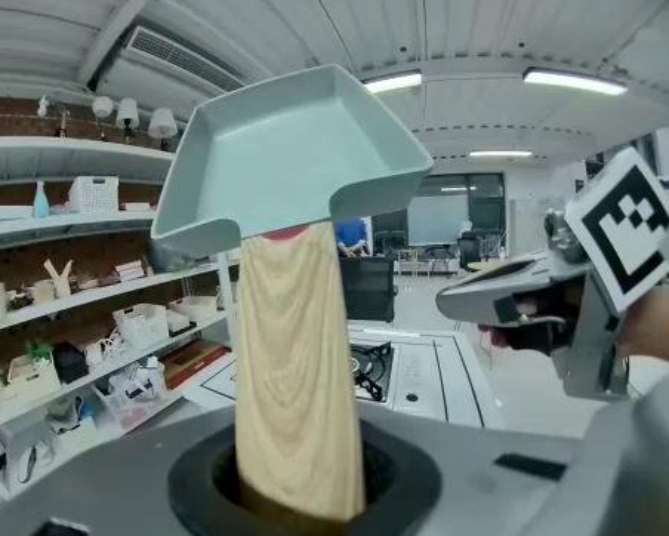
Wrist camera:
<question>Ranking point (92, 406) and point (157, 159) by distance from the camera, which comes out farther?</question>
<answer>point (157, 159)</answer>
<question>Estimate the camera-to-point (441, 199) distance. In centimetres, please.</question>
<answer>545.9 cm</answer>
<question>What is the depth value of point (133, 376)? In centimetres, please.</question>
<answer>91.7 cm</answer>
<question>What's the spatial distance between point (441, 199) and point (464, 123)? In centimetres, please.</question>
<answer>240.4 cm</answer>
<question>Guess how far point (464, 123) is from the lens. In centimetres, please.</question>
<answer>319.5 cm</answer>
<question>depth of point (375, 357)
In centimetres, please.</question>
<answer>54.2 cm</answer>
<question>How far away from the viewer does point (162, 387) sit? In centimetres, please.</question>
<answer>103.7 cm</answer>
